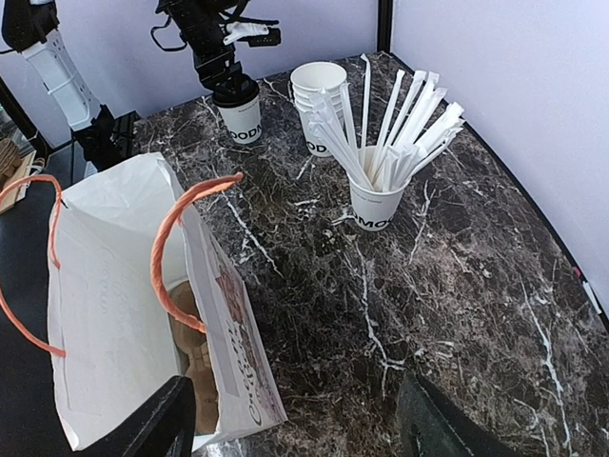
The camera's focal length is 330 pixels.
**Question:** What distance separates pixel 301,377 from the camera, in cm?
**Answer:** roughly 39.1 cm

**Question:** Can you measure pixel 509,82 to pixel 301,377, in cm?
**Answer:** roughly 61.0 cm

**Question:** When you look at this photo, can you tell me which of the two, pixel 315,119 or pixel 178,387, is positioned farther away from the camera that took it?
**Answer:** pixel 315,119

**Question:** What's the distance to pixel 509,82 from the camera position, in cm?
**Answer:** roughly 47.2 cm

